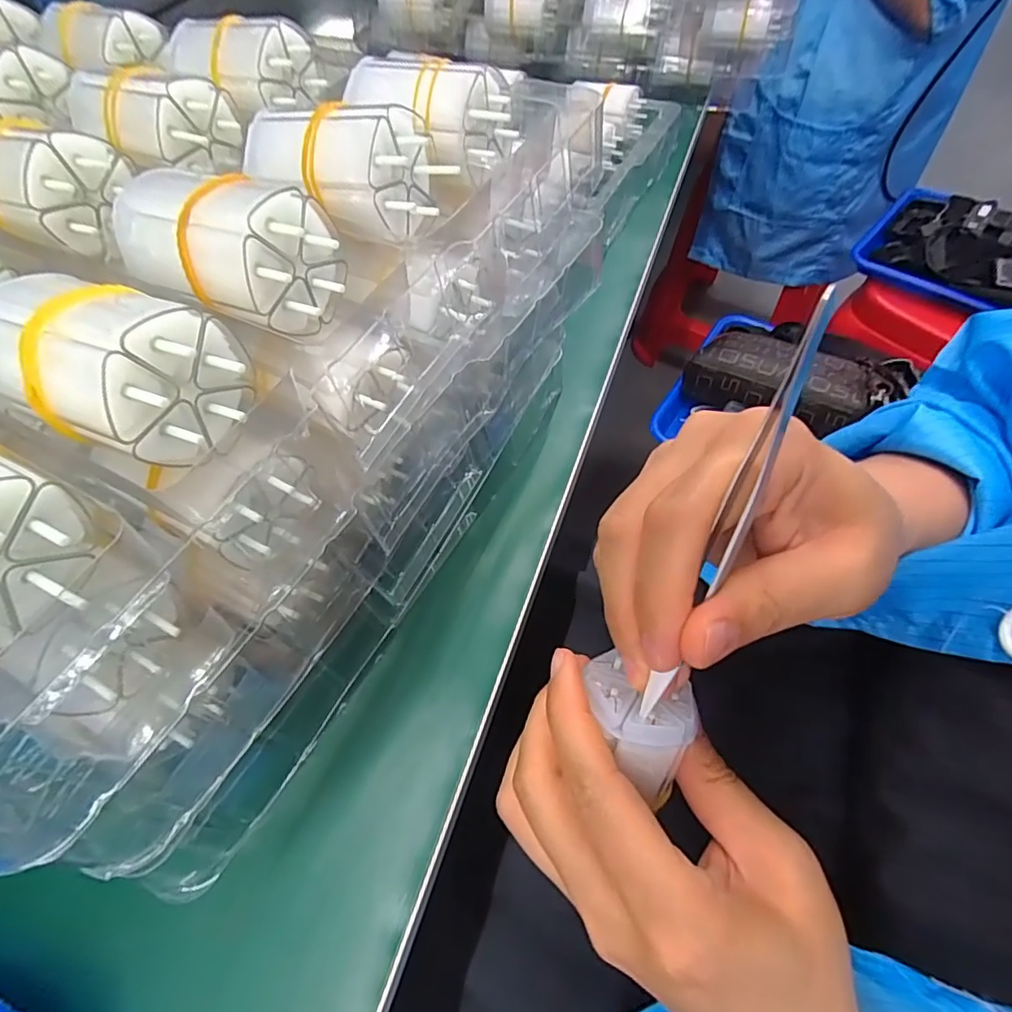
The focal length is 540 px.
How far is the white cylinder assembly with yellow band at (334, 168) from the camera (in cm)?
18.3
